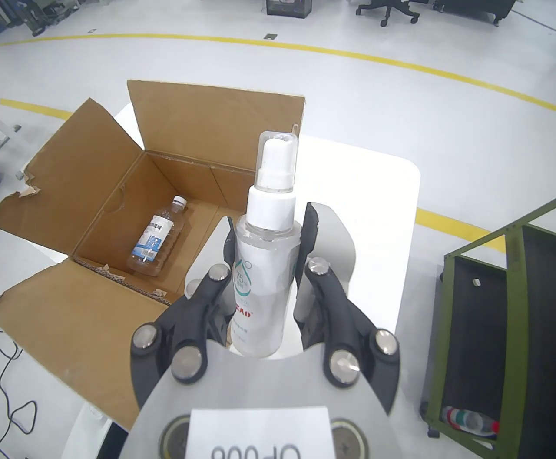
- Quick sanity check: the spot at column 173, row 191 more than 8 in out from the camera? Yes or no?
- yes
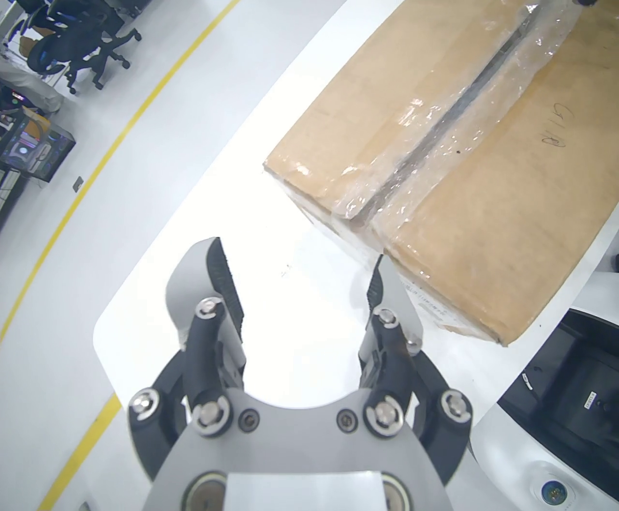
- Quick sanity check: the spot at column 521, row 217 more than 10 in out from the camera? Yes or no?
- no
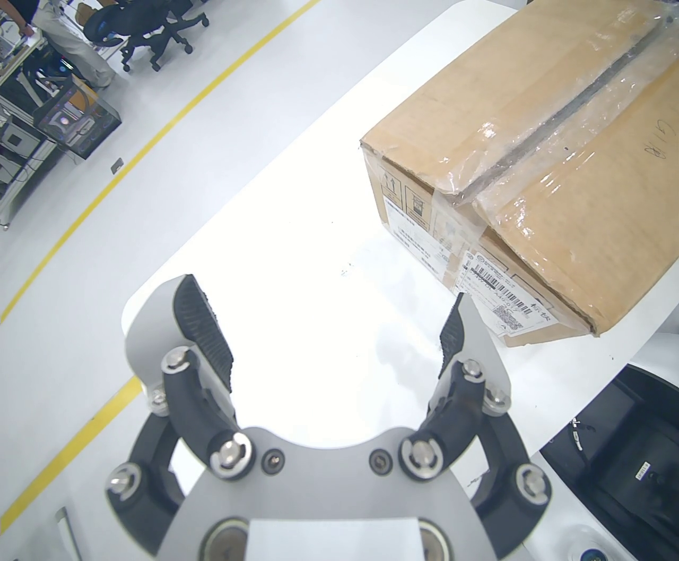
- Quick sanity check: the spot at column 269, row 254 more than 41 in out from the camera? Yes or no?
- no
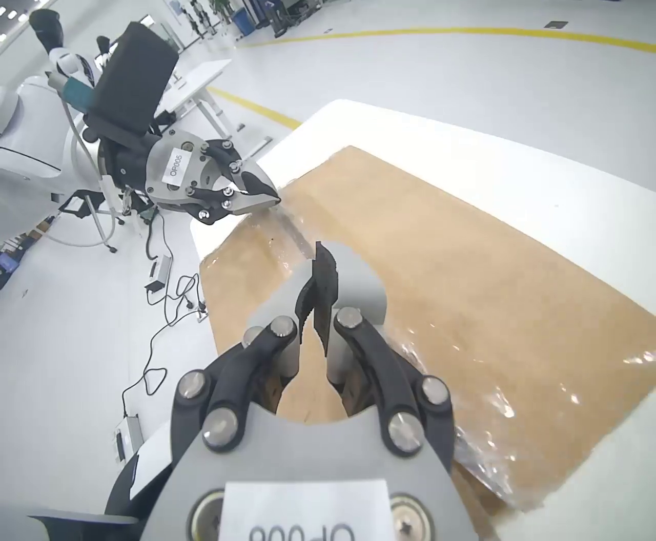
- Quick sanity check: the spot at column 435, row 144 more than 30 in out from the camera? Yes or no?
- no
